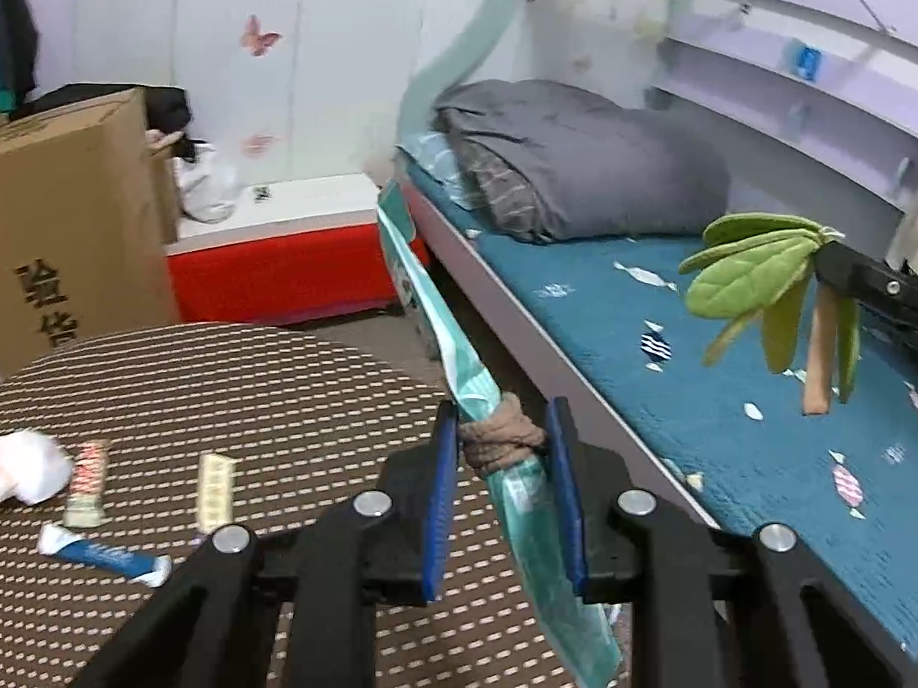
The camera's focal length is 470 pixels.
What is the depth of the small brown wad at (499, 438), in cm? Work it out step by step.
Actual size ≈ 1.9 cm
Edges: (466, 462), (528, 417)
Size in the image = √((528 − 466)² + (462 − 417)²) = 77 px
Depth = focal length × actual size / size in the image = 470 × 1.9 / 77 = 11.6 cm
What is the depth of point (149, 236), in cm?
79.0
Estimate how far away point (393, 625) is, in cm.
20.8
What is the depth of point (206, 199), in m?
1.094
